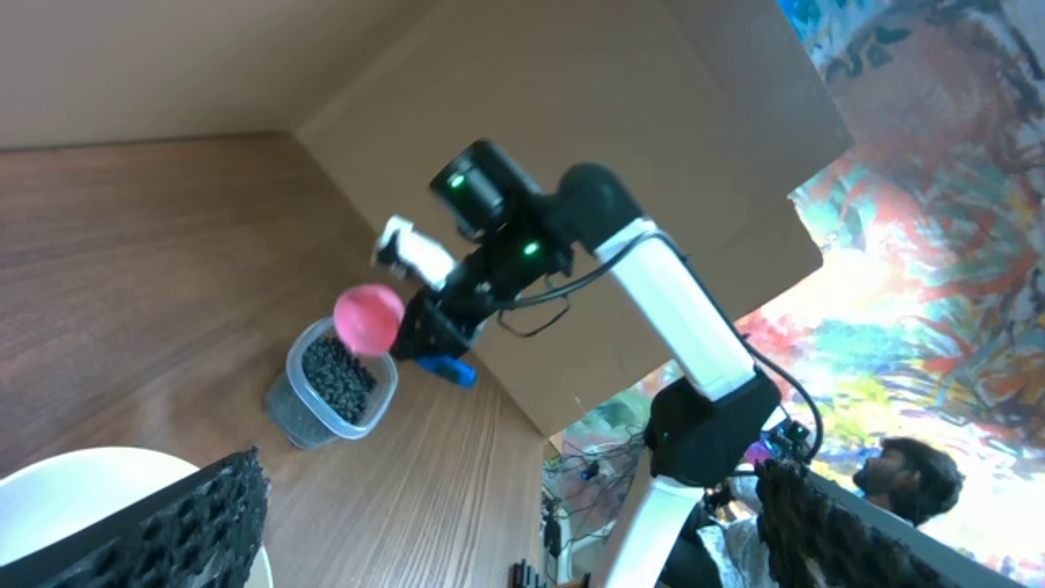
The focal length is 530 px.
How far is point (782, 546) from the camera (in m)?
0.092
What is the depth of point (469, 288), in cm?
47.3
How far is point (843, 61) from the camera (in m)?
2.408
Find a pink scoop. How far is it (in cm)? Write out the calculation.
Location: (368, 307)
Opposite edges: (369, 285), (369, 355)
Apparent size = 355 - 285 = 70 px
True size ~ 7.2 cm
Distance from the camera = focal length * true size / apparent size = 530 * 7.2 / 70 = 54.5 cm
